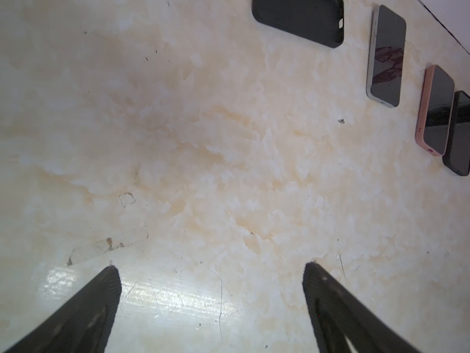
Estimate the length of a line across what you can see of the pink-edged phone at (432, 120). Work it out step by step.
Actual size ≈ 15.4 cm
Edges: (428, 152), (441, 69)
Size in the image = sqrt((441 - 428)^2 + (152 - 69)^2) = 84 px
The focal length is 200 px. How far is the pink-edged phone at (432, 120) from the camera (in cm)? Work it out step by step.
Distance from the camera = focal length * actual size / size in the image = 200 * 15.4 / 84 = 36.7 cm
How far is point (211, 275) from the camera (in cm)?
21.8
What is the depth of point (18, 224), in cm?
16.4
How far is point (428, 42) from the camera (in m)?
0.388
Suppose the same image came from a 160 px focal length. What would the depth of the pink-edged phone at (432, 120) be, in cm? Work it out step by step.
Distance from the camera = focal length * actual size / size in the image = 160 * 15.4 / 84 = 29.3 cm
